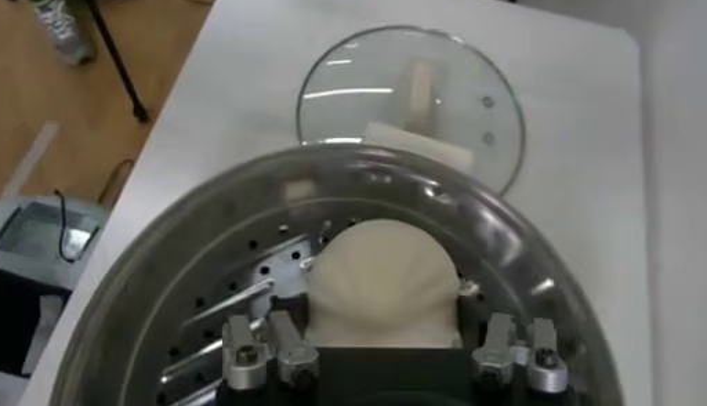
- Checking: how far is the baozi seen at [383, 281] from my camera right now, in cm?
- 23.0 centimeters
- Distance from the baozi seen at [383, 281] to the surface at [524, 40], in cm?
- 52.0 centimeters
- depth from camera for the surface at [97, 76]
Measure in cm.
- 145.7 centimeters
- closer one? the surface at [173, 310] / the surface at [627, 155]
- The surface at [173, 310]
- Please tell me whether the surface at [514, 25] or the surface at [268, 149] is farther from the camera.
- The surface at [514, 25]
